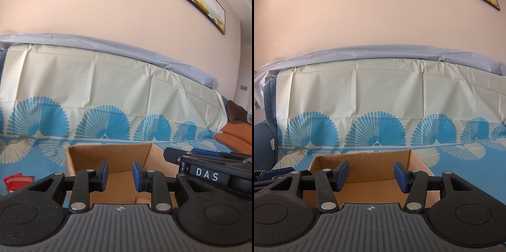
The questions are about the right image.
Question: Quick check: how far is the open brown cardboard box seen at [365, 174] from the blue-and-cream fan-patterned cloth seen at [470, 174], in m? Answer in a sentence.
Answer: I'd say 0.396 m.

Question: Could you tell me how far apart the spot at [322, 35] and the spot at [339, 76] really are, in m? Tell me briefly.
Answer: Around 0.341 m, point to point.

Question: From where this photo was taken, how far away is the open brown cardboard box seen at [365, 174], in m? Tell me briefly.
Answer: 0.407 m.

